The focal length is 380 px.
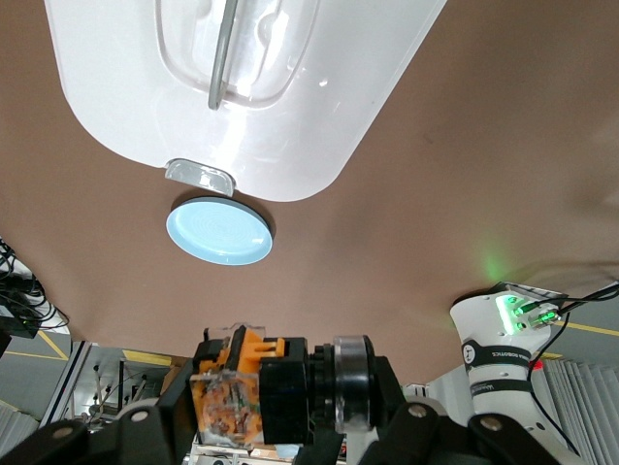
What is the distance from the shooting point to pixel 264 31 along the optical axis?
256 mm

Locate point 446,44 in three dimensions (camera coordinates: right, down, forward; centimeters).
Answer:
(14.6, -20.0, 39.6)

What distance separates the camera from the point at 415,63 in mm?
416

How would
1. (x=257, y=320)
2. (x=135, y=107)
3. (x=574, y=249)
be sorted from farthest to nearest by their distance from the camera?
(x=257, y=320)
(x=574, y=249)
(x=135, y=107)

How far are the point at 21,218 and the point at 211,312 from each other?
1.522 feet

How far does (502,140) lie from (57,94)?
0.579 m

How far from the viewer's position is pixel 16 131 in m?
0.533

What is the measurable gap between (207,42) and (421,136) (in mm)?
318

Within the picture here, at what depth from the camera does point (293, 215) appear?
64.1 cm

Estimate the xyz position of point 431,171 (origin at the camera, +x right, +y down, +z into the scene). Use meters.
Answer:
(0.176, -0.088, 0.542)

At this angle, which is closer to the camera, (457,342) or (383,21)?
(383,21)

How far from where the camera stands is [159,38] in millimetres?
264

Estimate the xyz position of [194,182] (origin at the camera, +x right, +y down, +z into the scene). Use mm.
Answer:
(-113, -50, 370)

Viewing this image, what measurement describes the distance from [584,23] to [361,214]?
36.4 centimetres

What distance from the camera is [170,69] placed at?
0.282 metres

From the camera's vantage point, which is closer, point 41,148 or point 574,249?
point 41,148

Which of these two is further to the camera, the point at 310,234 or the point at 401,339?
the point at 401,339

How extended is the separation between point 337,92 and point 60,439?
0.262 meters

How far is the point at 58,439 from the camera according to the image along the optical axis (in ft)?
0.323

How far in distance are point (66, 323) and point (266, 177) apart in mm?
1060

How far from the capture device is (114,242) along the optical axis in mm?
746

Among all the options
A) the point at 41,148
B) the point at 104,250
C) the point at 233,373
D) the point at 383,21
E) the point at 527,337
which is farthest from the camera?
the point at 104,250

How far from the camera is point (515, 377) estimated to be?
2.216ft
